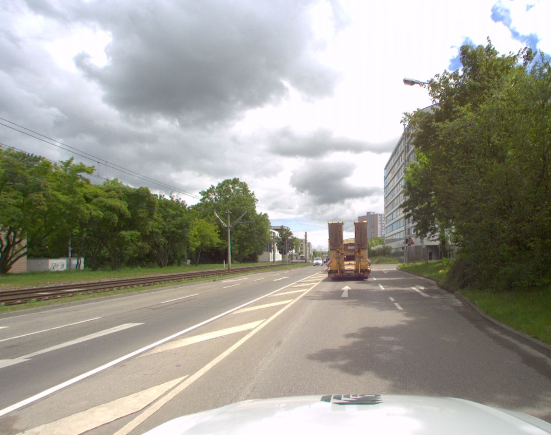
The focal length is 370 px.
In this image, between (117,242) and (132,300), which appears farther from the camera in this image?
(117,242)

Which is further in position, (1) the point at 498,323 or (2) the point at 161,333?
(2) the point at 161,333

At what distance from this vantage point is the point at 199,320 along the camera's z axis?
9.01 meters

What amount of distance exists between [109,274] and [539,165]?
30.3 metres

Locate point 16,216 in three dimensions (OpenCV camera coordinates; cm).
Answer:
(-1487, 14, 2528)

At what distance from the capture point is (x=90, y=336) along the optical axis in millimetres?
7901

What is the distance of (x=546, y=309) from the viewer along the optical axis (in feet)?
24.3

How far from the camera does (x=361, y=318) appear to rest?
8.32 m

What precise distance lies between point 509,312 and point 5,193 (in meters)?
25.3

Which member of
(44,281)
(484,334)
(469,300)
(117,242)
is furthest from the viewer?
(117,242)

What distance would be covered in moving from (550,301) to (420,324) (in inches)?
142

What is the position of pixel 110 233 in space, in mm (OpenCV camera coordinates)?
(-13811, 1634, 35516)

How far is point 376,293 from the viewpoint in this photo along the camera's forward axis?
1340 centimetres

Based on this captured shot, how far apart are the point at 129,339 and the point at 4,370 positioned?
1953 mm

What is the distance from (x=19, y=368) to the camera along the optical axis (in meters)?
5.79

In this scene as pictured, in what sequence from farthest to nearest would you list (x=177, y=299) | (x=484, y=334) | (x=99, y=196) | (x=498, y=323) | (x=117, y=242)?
1. (x=117, y=242)
2. (x=99, y=196)
3. (x=177, y=299)
4. (x=498, y=323)
5. (x=484, y=334)

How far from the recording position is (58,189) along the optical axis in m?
29.0

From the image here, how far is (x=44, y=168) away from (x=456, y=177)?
2559cm

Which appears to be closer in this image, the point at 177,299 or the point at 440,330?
the point at 440,330

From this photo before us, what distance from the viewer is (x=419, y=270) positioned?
24.9 metres

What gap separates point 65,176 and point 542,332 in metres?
30.6

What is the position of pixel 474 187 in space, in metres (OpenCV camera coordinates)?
(5.94, -0.91, 10.09)

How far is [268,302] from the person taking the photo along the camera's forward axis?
39.1 feet
